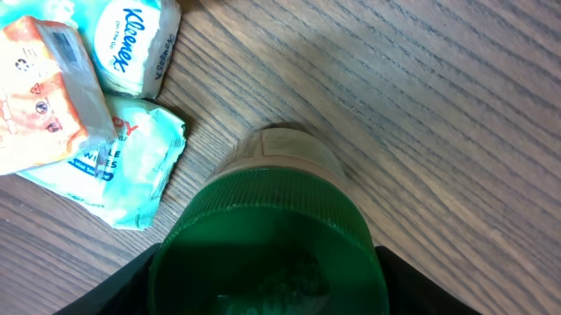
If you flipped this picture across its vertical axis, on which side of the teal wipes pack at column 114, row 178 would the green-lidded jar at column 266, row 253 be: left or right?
left
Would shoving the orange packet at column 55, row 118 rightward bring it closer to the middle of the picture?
yes
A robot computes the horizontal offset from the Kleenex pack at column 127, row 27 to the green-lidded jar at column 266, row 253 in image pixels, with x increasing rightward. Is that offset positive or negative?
positive
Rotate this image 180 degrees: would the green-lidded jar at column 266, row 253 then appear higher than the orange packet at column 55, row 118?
yes
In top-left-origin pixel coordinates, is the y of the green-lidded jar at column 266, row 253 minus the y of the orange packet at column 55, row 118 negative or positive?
positive
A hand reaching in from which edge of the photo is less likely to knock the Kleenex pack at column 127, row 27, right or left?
right
